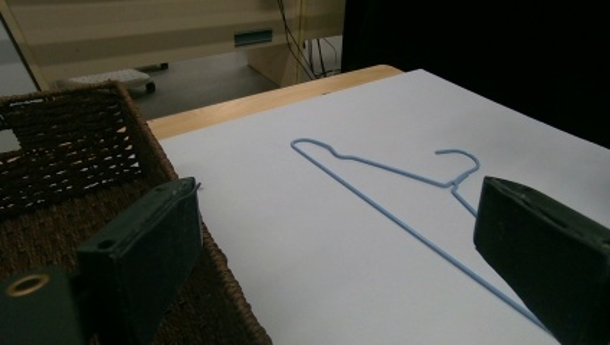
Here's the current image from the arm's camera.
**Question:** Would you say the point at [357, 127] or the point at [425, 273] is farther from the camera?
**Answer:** The point at [357, 127]

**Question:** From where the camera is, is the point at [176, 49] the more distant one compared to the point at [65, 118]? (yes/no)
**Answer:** Yes

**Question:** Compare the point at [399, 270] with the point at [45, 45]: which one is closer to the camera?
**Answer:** The point at [399, 270]

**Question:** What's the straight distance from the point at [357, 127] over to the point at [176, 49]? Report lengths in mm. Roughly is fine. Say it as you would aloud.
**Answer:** One thousand one hundred seventy millimetres

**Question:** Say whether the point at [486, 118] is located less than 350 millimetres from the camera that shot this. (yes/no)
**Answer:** No

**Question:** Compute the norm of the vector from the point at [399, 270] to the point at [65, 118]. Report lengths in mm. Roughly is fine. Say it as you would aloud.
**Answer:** Three hundred forty-eight millimetres

